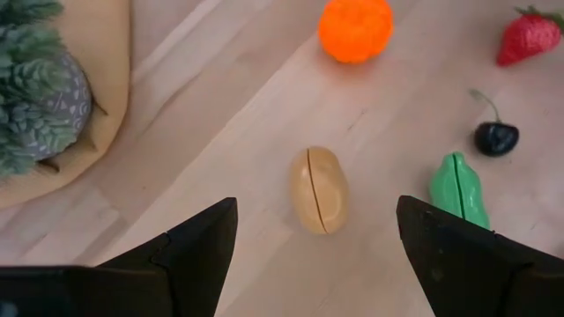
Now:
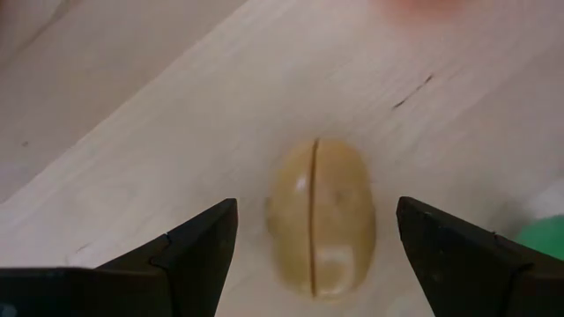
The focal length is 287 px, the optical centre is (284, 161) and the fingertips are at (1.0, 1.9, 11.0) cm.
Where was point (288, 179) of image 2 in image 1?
[297, 171]
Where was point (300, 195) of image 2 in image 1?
[305, 177]
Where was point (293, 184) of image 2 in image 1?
[300, 173]
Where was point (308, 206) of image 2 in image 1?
[310, 180]
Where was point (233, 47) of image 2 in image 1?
[257, 112]
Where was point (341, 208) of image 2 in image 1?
[325, 173]
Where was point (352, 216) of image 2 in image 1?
[333, 176]
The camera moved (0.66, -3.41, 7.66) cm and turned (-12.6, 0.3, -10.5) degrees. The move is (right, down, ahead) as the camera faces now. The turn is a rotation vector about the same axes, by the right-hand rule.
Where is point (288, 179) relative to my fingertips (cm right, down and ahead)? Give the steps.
In image 1: (297, 171)
Lens distortion: small
Without the rotation = (297, 171) rotated by (12.6, -0.3, 10.5) degrees = (299, 110)
Disparity in y = 110 - 179 = -69 px
Pixels from centre = 110 - 161 = -51 px
Depth = (focal length · move down - pixels from centre · move ahead) / disparity = (287 · (-3.41) - (-51) · 7.66) / (-69) = (-978.67 - (-390.66)) / (-69) = -588.01 / (-69) = 8.5 cm
Right of the camera = (x - centre x) · depth / focal length = (288 - 284) · 8.5 / 287 = 0.1 cm
Down from the camera = (y - centre y) · depth / focal length = (179 - 161) · 8.5 / 287 = 0.5 cm
Offset = (right, down, depth) - fingertips = (0.1, 0.5, 8.5) - (1.0, 1.9, 11.0) = (-0.9, -1.4, -2.5) cm
Would the fingertips close on that exact spot? no
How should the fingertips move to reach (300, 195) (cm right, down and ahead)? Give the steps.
In image 1: (305, 177)
Lens distortion: small
Without the rotation = (305, 177) rotated by (12.6, -0.3, 10.5) degrees = (306, 117)
Disparity in y = 117 - 195 = -78 px
Pixels from centre = 117 - 161 = -44 px
Depth = (focal length · move down - pixels from centre · move ahead) / disparity = (287 · (-3.41) - (-44) · 7.66) / (-78) = (-978.67 - (-337.04)) / (-78) = -641.63 / (-78) = 8.2 cm
Right of the camera = (x - centre x) · depth / focal length = (300 - 284) · 8.2 / 287 = 0.5 cm
Down from the camera = (y - centre y) · depth / focal length = (195 - 161) · 8.2 / 287 = 1.0 cm
Offset = (right, down, depth) - fingertips = (0.5, 1.0, 8.2) - (1.0, 1.9, 11.0) = (-0.5, -0.9, -2.8) cm
Would the fingertips close on that exact spot? no
